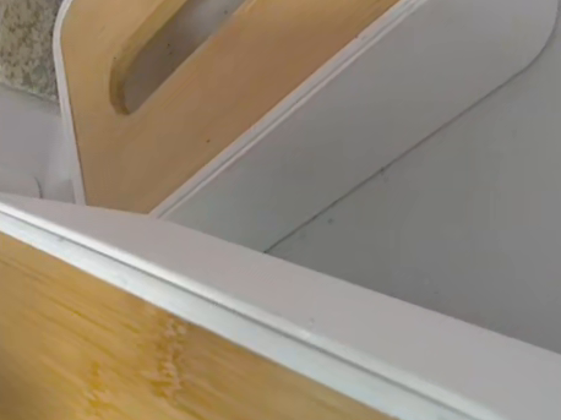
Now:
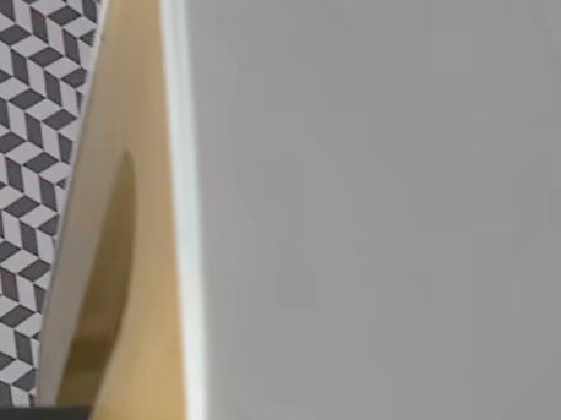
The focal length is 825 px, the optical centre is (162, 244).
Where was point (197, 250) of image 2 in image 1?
moved
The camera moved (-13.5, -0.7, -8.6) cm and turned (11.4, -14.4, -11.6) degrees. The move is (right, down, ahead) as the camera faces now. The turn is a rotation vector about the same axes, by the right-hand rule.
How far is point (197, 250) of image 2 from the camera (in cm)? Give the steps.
Same point in image 1: it moved, so can't triangulate
Estimated depth ≈ 8.0 cm
